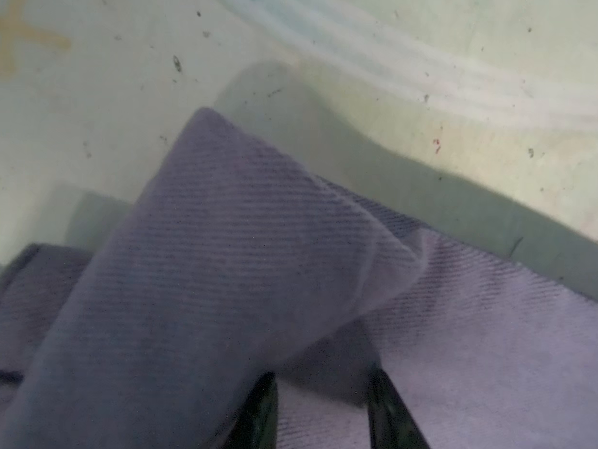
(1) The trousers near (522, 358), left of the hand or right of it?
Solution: right
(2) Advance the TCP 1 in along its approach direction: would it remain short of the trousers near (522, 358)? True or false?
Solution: false
